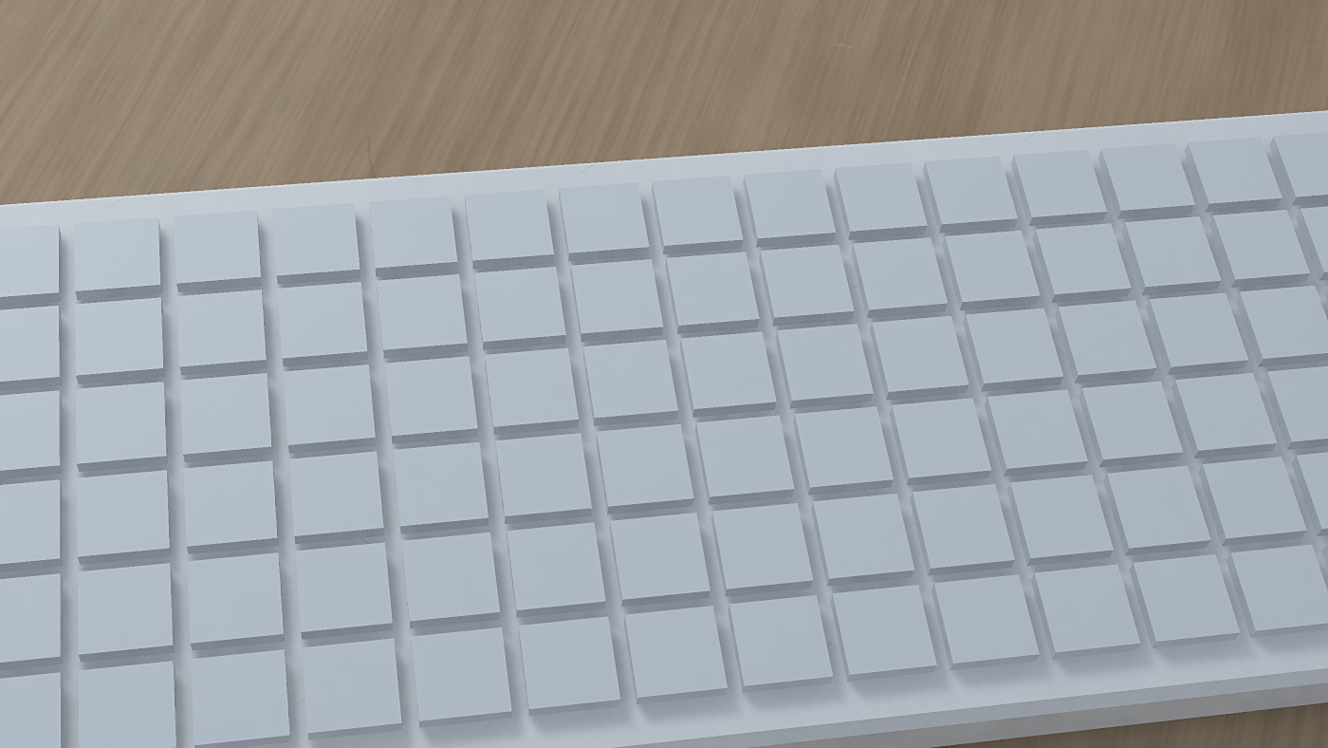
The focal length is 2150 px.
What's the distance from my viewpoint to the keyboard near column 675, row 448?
40.2 cm

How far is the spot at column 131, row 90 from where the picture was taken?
45.8 cm

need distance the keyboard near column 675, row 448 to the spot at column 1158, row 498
9.1 cm

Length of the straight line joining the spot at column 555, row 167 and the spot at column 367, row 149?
4.4 cm

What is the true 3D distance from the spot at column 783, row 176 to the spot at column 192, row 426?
12.9 cm

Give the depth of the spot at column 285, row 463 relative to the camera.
39.7 cm

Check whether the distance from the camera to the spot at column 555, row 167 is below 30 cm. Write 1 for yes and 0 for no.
0

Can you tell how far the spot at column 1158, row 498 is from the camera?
40.4 cm

